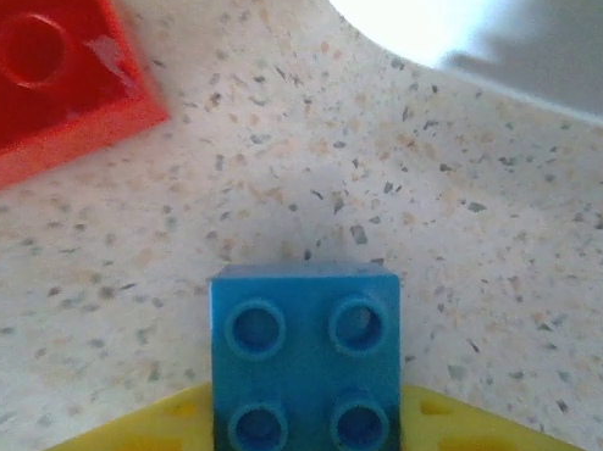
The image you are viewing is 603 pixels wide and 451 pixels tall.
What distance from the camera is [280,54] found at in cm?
10.8

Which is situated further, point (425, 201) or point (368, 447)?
point (425, 201)

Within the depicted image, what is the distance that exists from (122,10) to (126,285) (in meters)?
0.06

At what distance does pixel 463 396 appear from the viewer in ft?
0.37

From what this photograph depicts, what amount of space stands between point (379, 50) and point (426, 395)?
0.245 feet

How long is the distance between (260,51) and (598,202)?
0.285 ft

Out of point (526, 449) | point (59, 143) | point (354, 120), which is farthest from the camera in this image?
point (354, 120)

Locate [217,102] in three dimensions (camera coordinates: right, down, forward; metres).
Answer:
(-0.019, -0.028, 0.108)

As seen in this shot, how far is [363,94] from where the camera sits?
10.9 cm

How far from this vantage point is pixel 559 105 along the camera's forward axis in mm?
110

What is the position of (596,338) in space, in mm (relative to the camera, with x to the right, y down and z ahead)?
(71, 27, 113)

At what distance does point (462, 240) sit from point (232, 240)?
0.05m

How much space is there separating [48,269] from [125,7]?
0.06 meters

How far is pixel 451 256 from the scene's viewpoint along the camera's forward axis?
111mm

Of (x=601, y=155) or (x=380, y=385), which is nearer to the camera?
(x=380, y=385)

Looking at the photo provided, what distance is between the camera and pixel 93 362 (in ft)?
0.35

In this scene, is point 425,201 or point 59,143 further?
point 425,201

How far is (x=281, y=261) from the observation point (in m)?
0.11

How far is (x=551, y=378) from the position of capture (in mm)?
113

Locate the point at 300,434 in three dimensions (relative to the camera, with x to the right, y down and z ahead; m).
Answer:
(0.000, 0.033, 0.075)

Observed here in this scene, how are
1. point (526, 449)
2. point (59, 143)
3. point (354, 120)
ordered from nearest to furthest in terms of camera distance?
1. point (526, 449)
2. point (59, 143)
3. point (354, 120)

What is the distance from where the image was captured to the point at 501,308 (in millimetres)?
112

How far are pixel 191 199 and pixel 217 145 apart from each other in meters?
0.01
